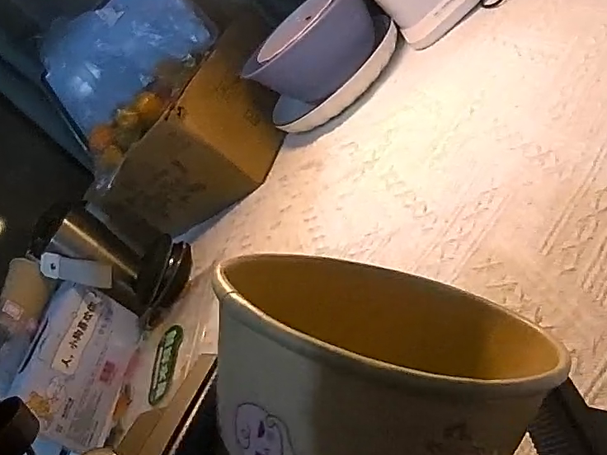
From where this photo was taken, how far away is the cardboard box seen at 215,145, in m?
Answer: 0.510 m
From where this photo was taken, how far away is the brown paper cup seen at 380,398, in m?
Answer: 0.070 m
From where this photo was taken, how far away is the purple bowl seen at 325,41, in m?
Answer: 0.475 m
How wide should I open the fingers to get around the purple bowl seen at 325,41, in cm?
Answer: 13.1 cm
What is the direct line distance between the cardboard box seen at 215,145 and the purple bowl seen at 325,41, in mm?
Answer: 156 mm
